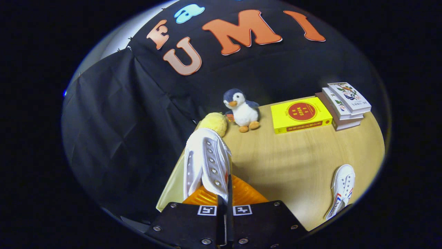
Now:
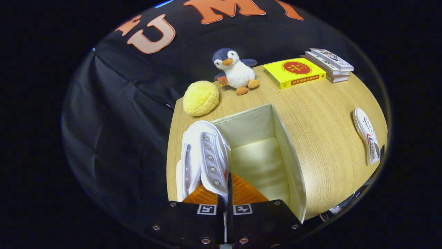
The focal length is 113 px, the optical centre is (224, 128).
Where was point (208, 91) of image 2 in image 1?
[216, 125]
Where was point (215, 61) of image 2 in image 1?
[224, 101]
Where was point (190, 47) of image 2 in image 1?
[216, 78]
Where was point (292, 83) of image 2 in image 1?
[288, 130]
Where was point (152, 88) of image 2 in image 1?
[184, 104]
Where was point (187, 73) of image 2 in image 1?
[212, 98]
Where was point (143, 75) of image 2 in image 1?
[177, 91]
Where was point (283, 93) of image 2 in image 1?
[276, 138]
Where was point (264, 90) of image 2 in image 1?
[262, 132]
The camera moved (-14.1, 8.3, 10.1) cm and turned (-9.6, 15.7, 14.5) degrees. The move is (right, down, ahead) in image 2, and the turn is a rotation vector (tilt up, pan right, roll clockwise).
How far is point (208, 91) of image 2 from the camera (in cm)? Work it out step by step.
Match in image 1: (216, 125)
Lens distortion: too large to triangulate
Depth by eye ≈ 39.9 cm
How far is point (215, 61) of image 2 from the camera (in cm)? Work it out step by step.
Match in image 1: (224, 101)
Lens distortion: too large to triangulate
Depth by eye ≈ 34.3 cm
